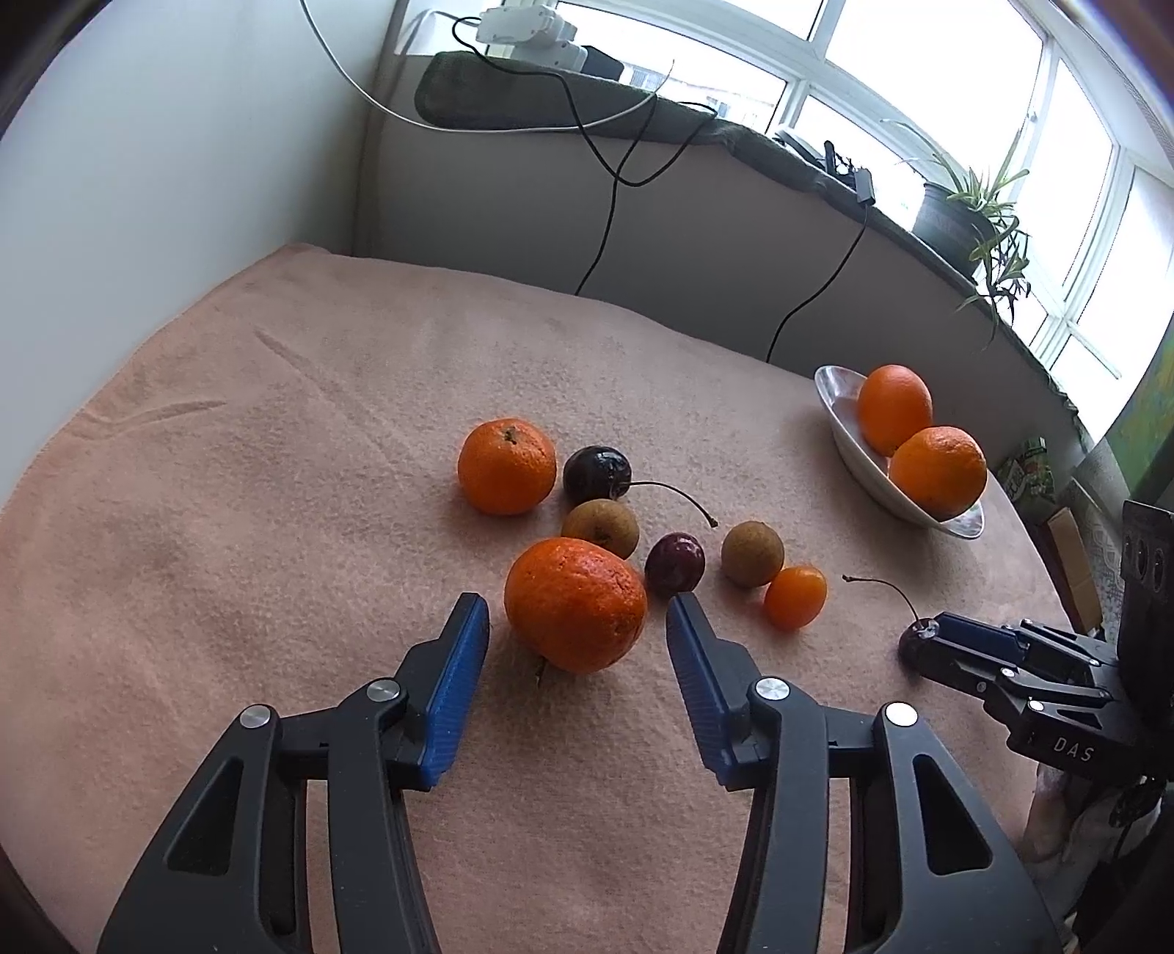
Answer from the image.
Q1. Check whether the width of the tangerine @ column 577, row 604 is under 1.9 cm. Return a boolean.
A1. false

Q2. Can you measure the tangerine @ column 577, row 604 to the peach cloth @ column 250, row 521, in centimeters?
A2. around 12.0 cm

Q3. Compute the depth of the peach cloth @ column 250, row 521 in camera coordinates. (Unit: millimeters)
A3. around 130 mm

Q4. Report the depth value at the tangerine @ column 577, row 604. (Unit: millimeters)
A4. around 110 mm

